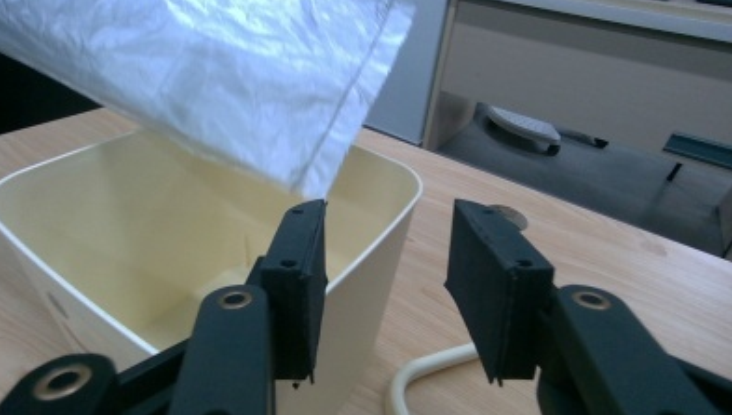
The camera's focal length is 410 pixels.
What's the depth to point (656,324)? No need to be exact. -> 1 ft
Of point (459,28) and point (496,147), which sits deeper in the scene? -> Point (496,147)
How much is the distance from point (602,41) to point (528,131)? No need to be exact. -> 2 ft
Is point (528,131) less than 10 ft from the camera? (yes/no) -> Yes
